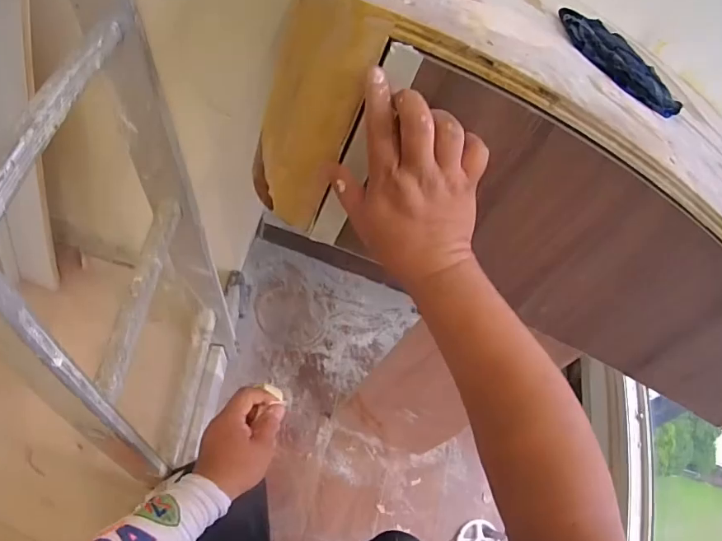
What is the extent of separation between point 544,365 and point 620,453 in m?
0.890

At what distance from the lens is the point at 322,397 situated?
1.034 m

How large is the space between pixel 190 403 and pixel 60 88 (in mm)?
546

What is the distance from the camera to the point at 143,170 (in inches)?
23.02

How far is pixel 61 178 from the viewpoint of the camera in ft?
2.841

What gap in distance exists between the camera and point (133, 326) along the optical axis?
1.728 feet

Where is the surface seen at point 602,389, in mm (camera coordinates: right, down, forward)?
(621, 262, 1146)

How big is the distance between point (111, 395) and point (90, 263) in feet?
2.116

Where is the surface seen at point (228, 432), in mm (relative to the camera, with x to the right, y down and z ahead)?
(-135, 167, 491)

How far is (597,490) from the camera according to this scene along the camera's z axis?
0.284m

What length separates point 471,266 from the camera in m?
0.384

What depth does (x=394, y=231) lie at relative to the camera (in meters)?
0.370

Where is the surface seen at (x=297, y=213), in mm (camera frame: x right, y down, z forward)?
(-61, -56, 490)

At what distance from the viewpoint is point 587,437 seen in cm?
30.9

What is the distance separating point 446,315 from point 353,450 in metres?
0.706

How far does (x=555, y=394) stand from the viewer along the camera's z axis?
31.8cm
